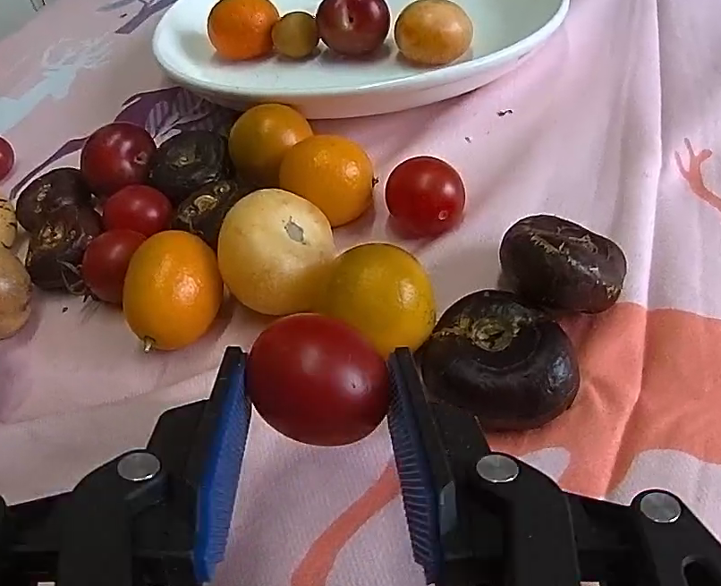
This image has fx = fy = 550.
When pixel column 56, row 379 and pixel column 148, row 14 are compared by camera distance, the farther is pixel column 148, row 14.
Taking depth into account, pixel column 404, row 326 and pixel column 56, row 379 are 0.133 m apart.
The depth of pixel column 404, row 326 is 0.156 m.
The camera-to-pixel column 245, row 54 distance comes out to 0.298 m.
